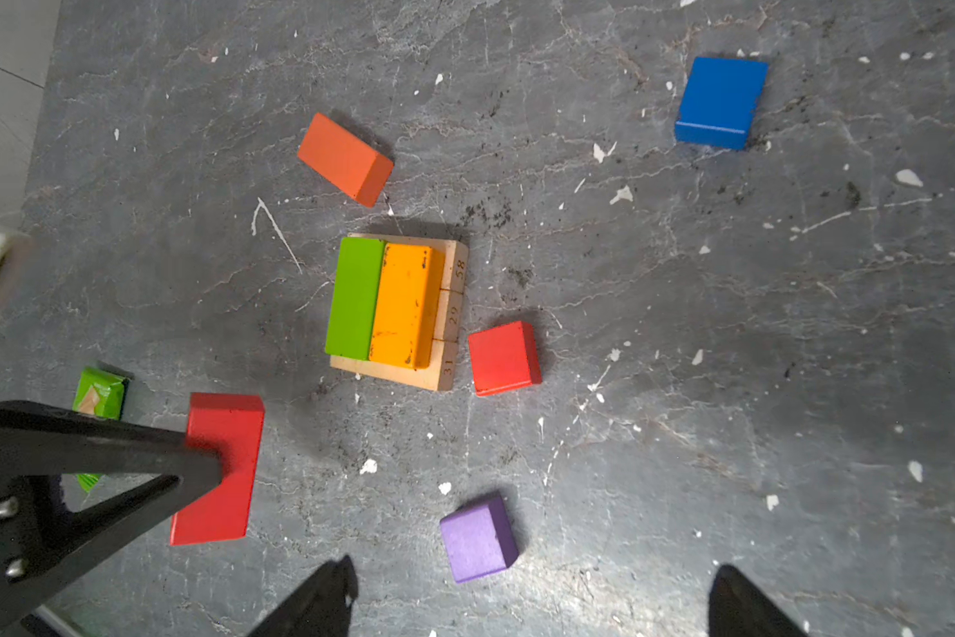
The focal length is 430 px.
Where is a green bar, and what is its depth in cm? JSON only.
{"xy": [360, 256], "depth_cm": 22.9}
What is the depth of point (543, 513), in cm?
21.3
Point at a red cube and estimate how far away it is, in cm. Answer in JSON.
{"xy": [502, 347], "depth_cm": 21.1}
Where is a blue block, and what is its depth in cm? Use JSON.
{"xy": [726, 81], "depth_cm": 18.3}
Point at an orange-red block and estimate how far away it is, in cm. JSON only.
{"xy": [335, 151], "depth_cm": 26.1}
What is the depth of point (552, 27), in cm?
23.1
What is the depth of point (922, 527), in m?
0.160
